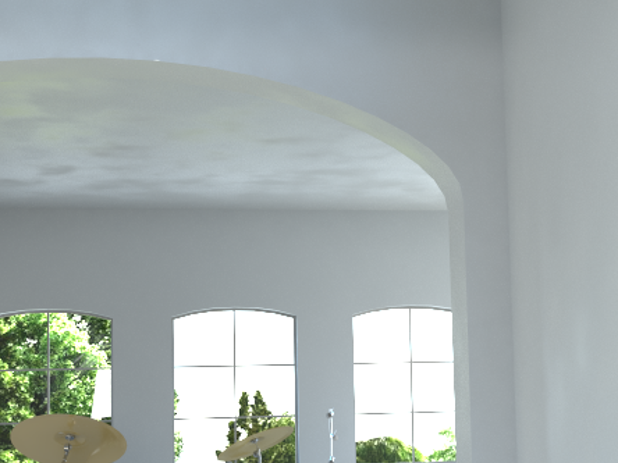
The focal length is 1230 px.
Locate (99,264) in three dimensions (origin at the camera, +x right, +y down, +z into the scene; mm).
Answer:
(-1572, 257, 9484)

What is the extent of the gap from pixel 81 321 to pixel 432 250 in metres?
2.76

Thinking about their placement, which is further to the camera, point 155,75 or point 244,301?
point 244,301

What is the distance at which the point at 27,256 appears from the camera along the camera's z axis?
372 inches

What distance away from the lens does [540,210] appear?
4.11 meters

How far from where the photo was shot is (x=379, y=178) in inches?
334

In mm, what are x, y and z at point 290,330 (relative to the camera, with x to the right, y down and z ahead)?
(-144, 774, 9663)

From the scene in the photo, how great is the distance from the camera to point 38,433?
6.81m

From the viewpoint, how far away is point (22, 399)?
30.8 feet

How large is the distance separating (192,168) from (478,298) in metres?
3.91

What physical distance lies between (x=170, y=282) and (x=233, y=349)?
2.31 feet

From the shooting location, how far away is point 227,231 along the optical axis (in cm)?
962

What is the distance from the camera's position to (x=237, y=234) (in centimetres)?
963

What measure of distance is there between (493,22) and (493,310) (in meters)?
1.09

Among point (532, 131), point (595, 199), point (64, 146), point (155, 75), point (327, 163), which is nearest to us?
point (595, 199)

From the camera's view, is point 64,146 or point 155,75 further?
point 64,146

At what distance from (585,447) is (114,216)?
6388mm

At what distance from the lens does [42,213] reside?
950 cm

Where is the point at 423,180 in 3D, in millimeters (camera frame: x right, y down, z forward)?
(797, -356, 8542)

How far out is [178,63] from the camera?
4.48 metres

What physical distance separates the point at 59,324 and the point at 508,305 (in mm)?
5673

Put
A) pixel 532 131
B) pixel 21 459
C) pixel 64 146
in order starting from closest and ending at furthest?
pixel 532 131
pixel 64 146
pixel 21 459

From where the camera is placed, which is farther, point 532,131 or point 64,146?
point 64,146
